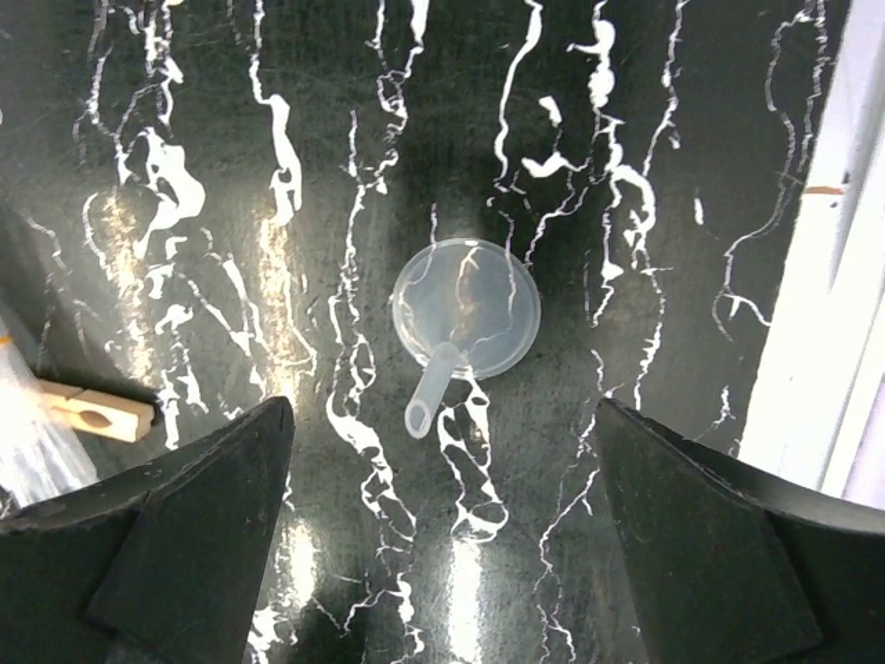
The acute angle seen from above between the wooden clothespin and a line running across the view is 9 degrees.
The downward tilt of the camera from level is 69 degrees.
